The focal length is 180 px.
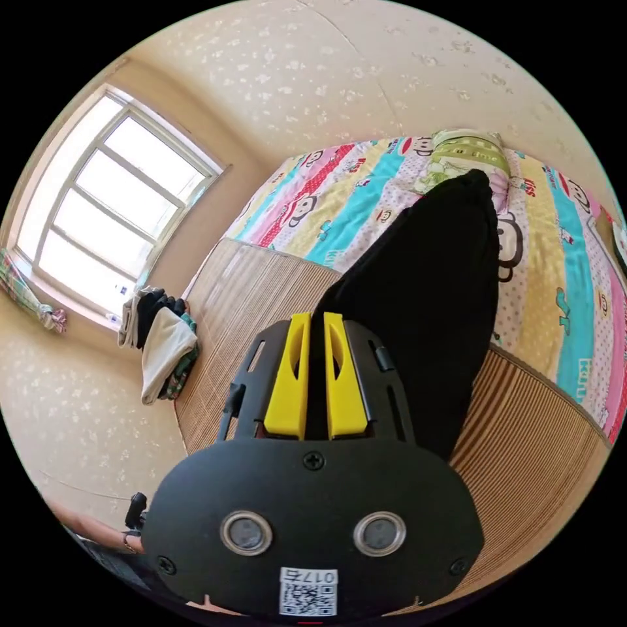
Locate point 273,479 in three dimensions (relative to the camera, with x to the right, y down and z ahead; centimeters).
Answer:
(-1.2, 4.4, 3.9)

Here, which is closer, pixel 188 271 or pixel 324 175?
pixel 324 175

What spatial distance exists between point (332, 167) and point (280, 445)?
34.73 inches

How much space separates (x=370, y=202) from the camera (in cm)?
42.6

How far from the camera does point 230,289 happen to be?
657 millimetres

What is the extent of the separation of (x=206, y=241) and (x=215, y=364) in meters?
1.159

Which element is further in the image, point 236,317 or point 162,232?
point 162,232

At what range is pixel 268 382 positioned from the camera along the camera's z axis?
0.074 m

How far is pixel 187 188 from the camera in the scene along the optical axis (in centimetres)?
109.1

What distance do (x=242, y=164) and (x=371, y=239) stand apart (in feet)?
4.800

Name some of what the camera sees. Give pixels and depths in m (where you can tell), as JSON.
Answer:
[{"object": "mat", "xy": [535, 418]}, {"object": "window", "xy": [105, 216]}, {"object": "black cloth", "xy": [430, 287]}, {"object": "patterned sheet", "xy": [366, 202], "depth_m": 0.436}]

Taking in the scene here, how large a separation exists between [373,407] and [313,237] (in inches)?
19.92

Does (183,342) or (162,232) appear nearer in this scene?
(183,342)

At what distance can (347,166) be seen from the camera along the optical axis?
55.0 centimetres

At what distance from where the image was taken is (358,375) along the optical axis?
78 mm

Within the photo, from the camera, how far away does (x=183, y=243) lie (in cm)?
112.9

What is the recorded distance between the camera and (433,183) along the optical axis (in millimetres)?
327

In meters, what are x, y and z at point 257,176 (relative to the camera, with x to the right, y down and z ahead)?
(-0.477, -1.198, 1.190)
